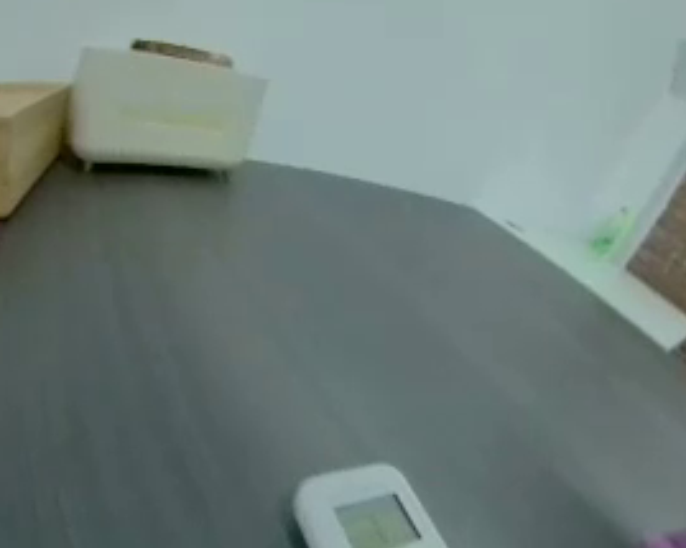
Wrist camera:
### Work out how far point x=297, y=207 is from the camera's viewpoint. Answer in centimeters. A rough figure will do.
Close to 50 centimeters.

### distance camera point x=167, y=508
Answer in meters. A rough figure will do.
Its depth is about 0.13 meters.

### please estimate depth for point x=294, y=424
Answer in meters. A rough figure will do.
About 0.19 meters from the camera.

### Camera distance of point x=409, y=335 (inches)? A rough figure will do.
Point x=409, y=335 sits about 12 inches away.

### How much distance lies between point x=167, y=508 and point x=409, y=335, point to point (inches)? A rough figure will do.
~9 inches

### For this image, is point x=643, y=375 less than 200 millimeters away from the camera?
No

